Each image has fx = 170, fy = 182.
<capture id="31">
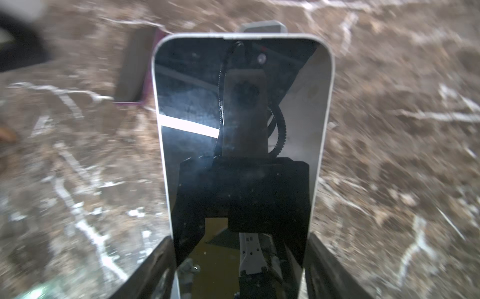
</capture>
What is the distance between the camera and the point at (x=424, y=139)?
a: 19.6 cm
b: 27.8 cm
a
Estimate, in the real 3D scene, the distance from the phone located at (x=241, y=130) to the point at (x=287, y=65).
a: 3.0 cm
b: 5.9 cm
a
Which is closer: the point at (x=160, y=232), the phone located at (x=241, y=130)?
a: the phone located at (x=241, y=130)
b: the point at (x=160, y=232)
a
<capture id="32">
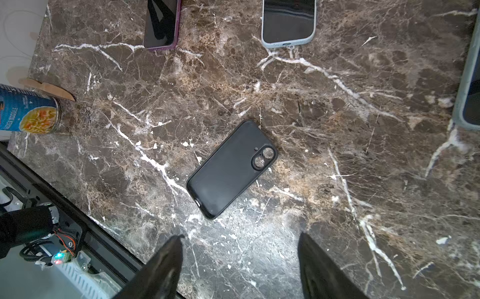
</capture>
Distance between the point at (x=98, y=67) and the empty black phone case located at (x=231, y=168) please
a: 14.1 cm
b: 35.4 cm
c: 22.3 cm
b
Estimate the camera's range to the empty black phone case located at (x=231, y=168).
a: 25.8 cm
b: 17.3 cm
a
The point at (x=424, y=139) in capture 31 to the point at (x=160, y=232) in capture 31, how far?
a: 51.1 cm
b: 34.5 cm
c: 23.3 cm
b
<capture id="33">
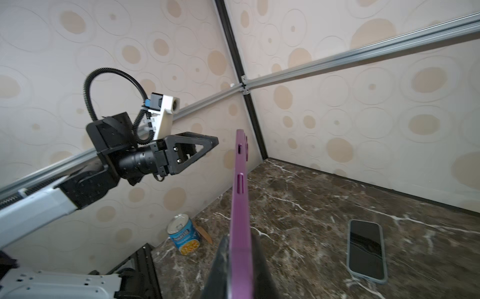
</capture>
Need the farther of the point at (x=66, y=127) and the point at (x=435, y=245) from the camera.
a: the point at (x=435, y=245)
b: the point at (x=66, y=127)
b
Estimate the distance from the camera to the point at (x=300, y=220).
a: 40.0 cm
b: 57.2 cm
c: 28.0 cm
b
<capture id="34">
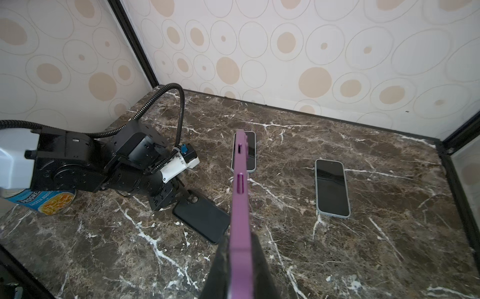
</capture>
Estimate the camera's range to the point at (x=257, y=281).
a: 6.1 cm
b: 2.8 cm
a
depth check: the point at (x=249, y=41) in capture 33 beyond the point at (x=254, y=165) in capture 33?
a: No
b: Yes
a
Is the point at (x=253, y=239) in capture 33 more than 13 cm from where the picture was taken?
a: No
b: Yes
a
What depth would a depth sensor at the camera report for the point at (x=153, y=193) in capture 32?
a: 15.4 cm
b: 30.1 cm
b
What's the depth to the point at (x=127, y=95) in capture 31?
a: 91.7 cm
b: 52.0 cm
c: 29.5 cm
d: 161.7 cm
c
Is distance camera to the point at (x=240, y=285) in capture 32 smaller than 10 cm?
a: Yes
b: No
b
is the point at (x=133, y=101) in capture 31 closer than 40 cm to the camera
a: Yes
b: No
a
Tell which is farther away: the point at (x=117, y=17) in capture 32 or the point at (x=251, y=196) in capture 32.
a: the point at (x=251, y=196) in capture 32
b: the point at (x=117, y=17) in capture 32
b
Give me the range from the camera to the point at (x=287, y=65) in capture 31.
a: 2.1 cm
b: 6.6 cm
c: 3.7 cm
b
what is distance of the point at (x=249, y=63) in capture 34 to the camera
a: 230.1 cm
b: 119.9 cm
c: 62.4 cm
c
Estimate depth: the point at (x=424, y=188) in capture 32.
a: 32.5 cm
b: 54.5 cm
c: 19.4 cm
c
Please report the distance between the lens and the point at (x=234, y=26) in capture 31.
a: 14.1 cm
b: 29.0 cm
b
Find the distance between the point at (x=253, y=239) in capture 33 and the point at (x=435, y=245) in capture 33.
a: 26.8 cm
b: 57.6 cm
b
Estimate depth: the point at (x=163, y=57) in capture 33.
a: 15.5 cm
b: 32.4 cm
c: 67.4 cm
c
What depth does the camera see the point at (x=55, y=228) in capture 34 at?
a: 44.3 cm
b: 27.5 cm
a
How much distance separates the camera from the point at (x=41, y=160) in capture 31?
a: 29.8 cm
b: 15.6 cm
a
